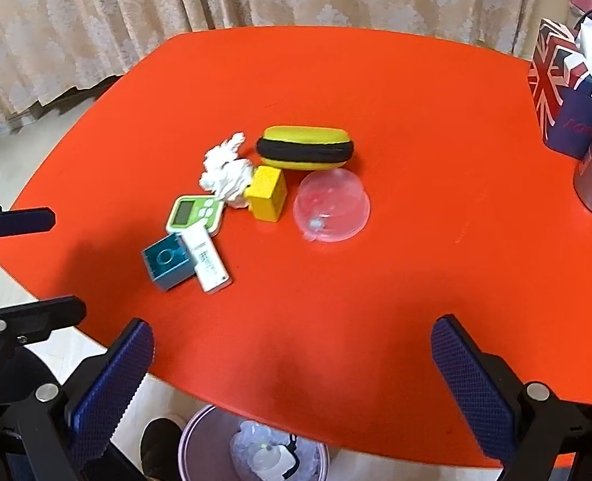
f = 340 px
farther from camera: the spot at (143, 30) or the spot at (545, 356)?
That would be the spot at (143, 30).
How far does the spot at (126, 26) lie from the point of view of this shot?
I'd estimate 1.018 metres.
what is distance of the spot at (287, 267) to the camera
0.251 metres, roughly.
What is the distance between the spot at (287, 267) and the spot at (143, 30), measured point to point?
approx 1.258 metres
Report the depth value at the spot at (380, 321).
0.220 metres or so.
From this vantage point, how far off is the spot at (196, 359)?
0.219 metres.
